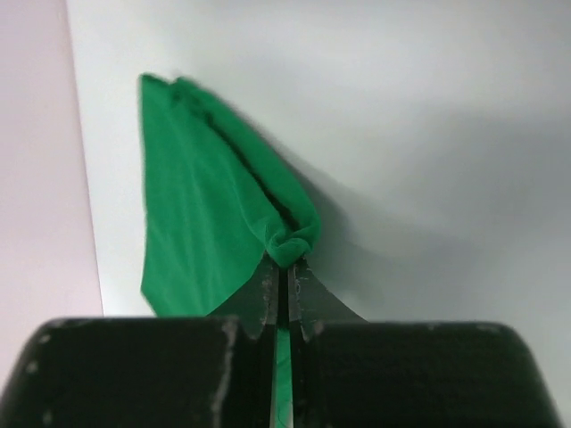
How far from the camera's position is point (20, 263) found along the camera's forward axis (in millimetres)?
484

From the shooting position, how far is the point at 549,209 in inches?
4.12

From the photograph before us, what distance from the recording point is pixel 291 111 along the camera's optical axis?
0.17 metres

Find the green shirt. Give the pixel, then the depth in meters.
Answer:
(201, 214), 0.208 meters

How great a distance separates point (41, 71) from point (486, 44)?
1.636 feet

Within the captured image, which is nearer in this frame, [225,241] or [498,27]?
[498,27]

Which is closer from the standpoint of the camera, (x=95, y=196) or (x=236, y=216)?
(x=236, y=216)

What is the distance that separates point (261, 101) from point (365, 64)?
66 mm

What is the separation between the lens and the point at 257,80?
186 mm

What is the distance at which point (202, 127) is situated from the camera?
0.19m

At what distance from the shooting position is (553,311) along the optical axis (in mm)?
110

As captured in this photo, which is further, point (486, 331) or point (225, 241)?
point (225, 241)

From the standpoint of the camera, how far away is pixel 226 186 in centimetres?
18.7

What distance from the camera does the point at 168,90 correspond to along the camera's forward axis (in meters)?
0.21

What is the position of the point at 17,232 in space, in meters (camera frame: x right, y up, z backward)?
(-0.368, -0.021, -0.468)

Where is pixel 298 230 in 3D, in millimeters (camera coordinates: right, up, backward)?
(4, -6, -160)

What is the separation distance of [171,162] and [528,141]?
0.643 ft

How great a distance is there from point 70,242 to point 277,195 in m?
0.48
